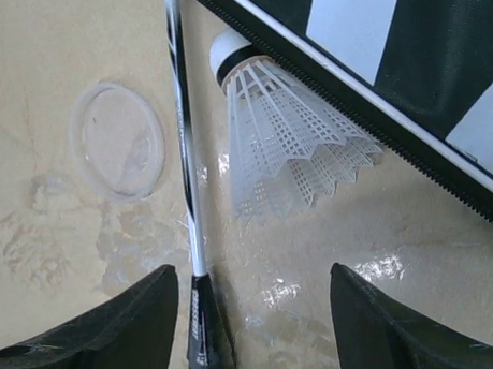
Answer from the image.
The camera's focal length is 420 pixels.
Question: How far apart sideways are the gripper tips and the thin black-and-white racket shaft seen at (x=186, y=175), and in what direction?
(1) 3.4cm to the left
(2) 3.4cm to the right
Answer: 1

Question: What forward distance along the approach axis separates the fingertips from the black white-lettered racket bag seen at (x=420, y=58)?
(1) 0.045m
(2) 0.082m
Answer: 1

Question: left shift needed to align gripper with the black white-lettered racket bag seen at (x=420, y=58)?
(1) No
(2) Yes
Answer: 1

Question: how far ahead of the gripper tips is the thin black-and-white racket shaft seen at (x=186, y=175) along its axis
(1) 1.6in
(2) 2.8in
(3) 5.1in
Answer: 2

